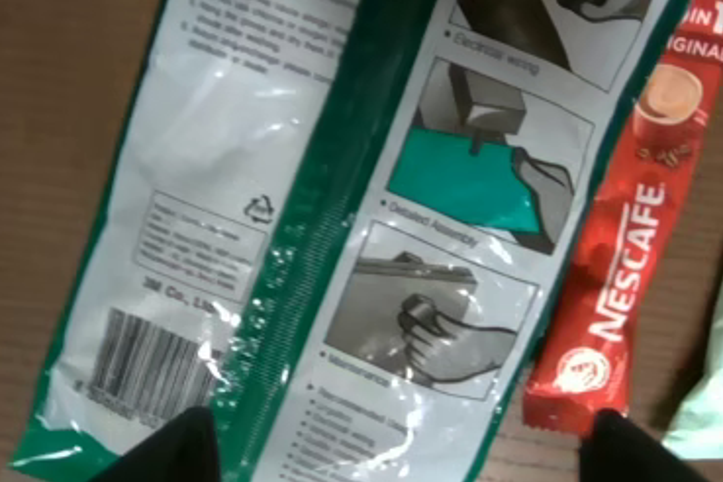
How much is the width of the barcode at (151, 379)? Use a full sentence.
Side to side, the width of the barcode at (151, 379) is about 0.034 m.
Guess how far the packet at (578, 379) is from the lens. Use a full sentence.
The distance from the camera to the packet at (578, 379) comes out to 0.190 m.
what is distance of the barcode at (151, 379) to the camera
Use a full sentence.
The barcode at (151, 379) lies at roughly 0.187 m from the camera.
